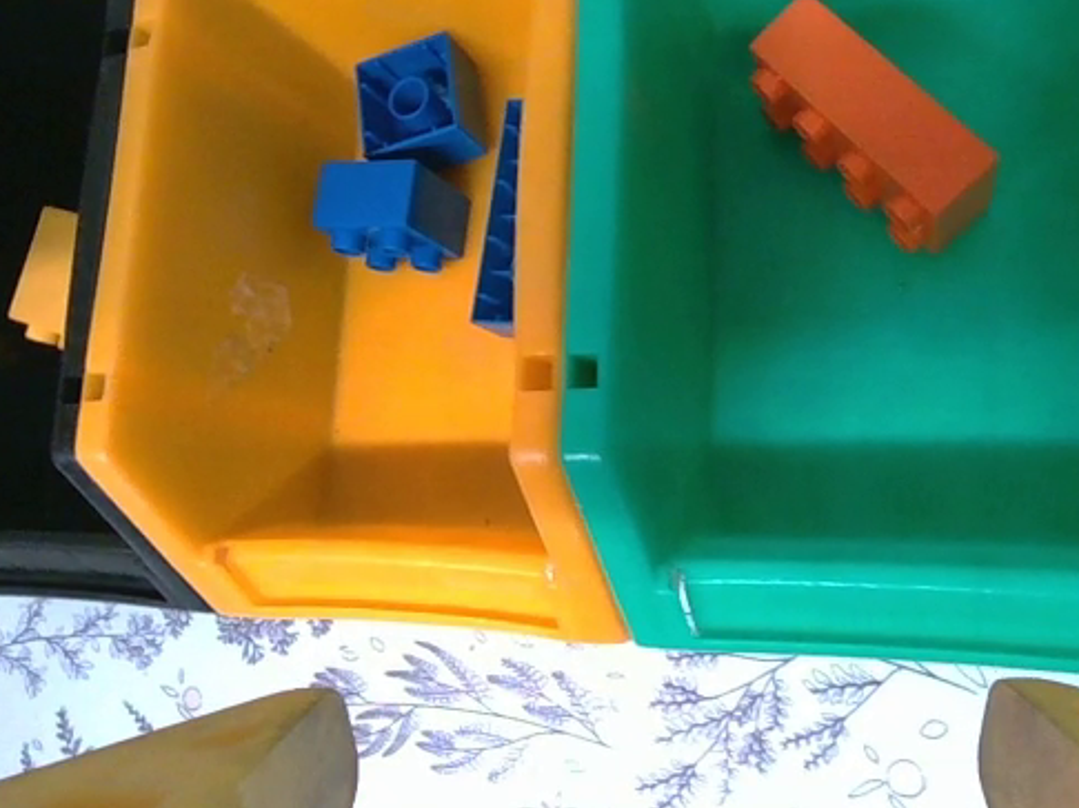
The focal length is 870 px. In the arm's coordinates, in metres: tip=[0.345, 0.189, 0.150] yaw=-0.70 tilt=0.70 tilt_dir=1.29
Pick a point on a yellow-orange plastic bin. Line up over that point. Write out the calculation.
Yellow-orange plastic bin: pixel (316, 507)
Spot straight below the gripper: (814, 643)
Gap right in the picture ≈ -0.150 m
Gap up in the picture ≈ 0.036 m
Picture right, in the arm's axes = (cos(yaw), sin(yaw)) = (cos(-0.70), sin(-0.70)) = (0.765, -0.644)
Picture up, in the arm's axes = (-sin(yaw), cos(yaw)) = (0.644, 0.765)
Move = gap right × picture right + gap up × picture up = -0.150 × (0.765, -0.644) + 0.036 × (0.644, 0.765) = (-0.092, 0.124) m
New position = tip + move = (0.345, 0.189) + (-0.092, 0.124) = (0.253, 0.313) m
Distance to move = √((-0.092)² + 0.124²) = 0.154 m
Lined up before moving (within 0.02 m)? 0.154 ≥ 0.02, so no
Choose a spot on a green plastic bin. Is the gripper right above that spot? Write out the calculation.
Green plastic bin: pixel (898, 507)
Spot straight below the gripper: (814, 643)
Gap right in the picture ≈ 0.018 m
Gap up in the picture ≈ 0.030 m
Picture right, in the arm's axes = (cos(yaw), sin(yaw)) = (cos(-0.70), sin(-0.70)) = (0.765, -0.644)
Picture up, in the arm's axes = (-sin(yaw), cos(yaw)) = (0.644, 0.765)
Move = gap right × picture right + gap up × picture up = 0.018 × (0.765, -0.644) + 0.030 × (0.644, 0.765) = (0.033, 0.011) m
New position = tip + move = (0.345, 0.189) + (0.033, 0.011) = (0.378, 0.200) m
Distance to move = √(0.033² + 0.011²) = 0.035 m
Lined up (within 0.02 m)? 0.035 ≥ 0.02, so no
